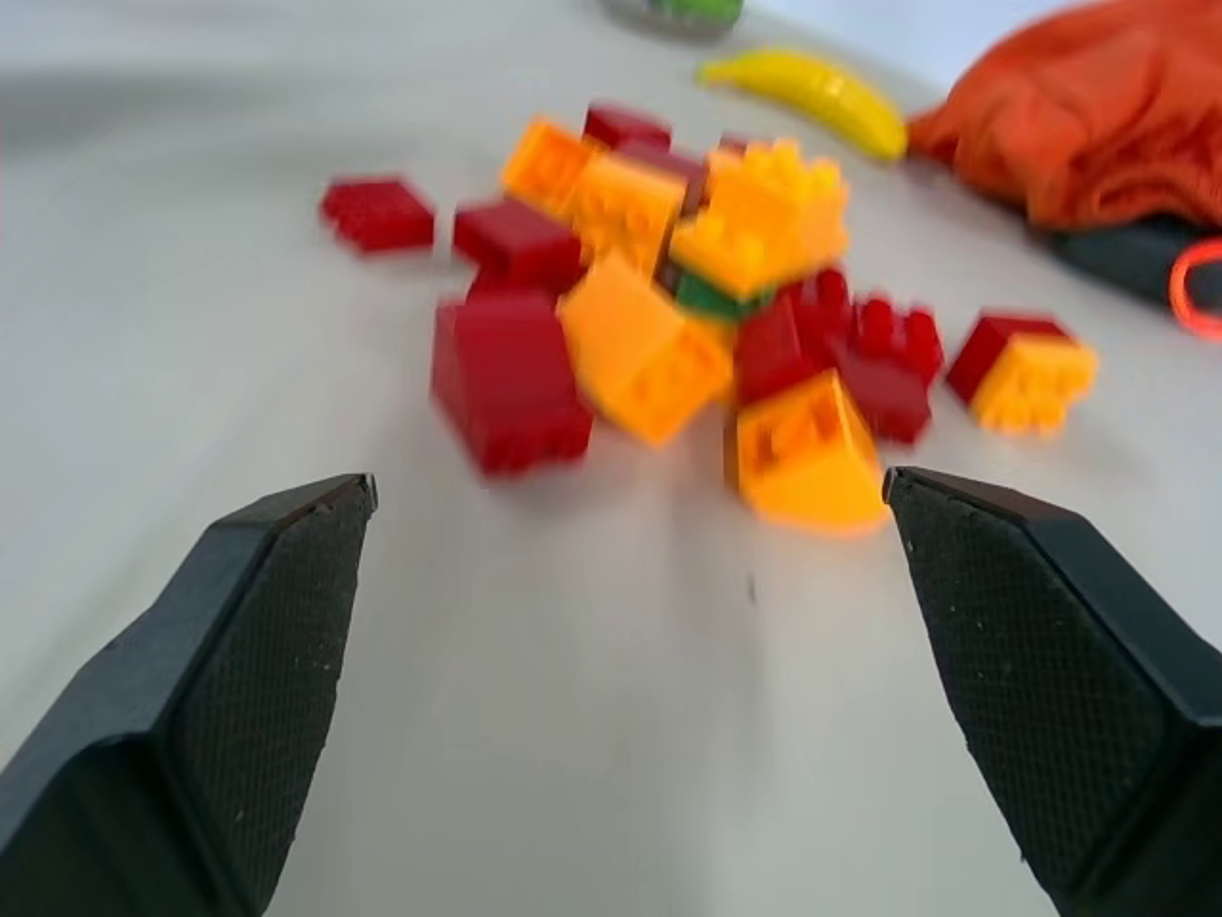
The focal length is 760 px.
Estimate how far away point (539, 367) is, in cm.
18.6
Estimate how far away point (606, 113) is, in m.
0.31
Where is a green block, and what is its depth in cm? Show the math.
Pixel: (697, 295)
Endpoints: (676, 290), (761, 308)
Size in pixels = sqrt((761 - 676)**2 + (308 - 290)**2) = 87 px
Actual size ~ 2.6 cm
Distance from the camera = focal length * actual size / size in pixels = 760 * 2.6 / 87 = 22.7 cm
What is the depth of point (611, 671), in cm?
15.3
